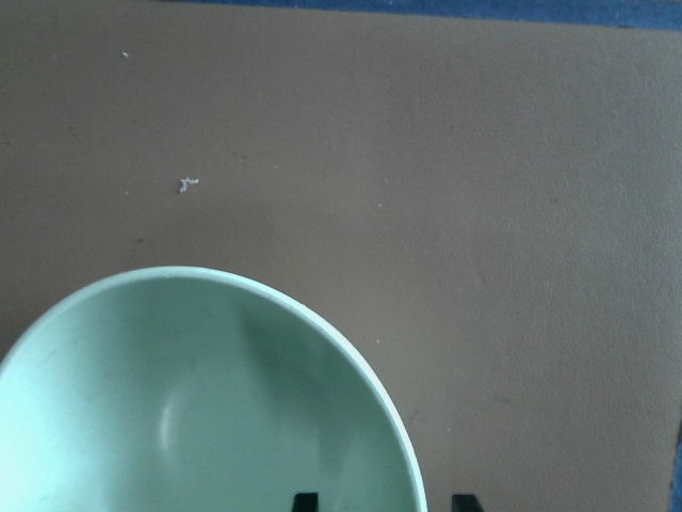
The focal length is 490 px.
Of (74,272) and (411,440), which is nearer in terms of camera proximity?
(411,440)

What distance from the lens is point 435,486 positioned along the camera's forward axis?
17.8 cm

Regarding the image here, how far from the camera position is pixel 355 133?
18.4 centimetres

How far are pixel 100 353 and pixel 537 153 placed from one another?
162mm

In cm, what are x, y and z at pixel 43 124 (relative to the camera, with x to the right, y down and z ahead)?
(-12.6, -5.5, 20.7)

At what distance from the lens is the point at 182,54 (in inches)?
7.72

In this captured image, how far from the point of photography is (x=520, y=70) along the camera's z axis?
0.174 m

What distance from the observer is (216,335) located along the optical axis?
0.555 feet

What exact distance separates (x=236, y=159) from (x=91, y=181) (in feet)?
0.208

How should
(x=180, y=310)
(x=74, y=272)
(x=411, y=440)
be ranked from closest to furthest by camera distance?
(x=180, y=310) → (x=411, y=440) → (x=74, y=272)

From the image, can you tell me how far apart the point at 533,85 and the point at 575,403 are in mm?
112

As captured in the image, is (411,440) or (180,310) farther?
(411,440)

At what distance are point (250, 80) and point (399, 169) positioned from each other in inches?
2.66

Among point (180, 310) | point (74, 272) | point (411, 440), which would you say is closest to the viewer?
point (180, 310)

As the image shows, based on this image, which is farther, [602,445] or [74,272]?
[74,272]

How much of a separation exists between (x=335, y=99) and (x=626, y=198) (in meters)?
0.108

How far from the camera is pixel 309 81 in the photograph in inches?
7.36

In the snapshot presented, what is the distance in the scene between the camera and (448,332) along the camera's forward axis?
178 mm

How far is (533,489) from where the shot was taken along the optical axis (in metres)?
0.173

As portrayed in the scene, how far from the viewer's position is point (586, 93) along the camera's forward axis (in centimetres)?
17.0

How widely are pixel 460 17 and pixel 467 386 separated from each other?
0.436ft

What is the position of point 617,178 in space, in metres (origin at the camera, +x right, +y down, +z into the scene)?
(0.094, -0.026, 0.168)

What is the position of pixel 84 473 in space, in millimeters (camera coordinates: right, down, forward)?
(-89, 76, 170)
